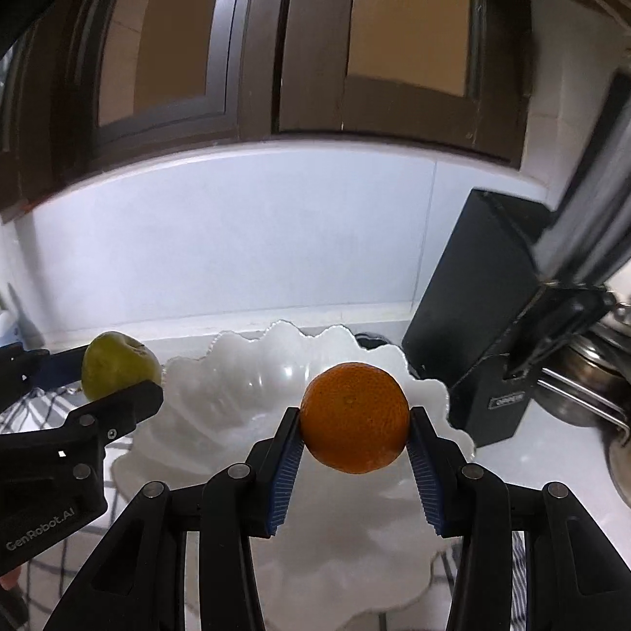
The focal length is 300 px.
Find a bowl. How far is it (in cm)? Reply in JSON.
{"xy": [354, 546], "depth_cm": 18.8}
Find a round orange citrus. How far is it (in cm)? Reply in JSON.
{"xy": [354, 410], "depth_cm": 10.2}
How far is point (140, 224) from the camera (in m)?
0.246
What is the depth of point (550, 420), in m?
0.308
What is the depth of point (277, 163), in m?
0.252
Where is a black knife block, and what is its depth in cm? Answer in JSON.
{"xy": [486, 294], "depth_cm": 20.0}
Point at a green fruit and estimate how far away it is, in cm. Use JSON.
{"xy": [117, 362], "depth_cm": 10.7}
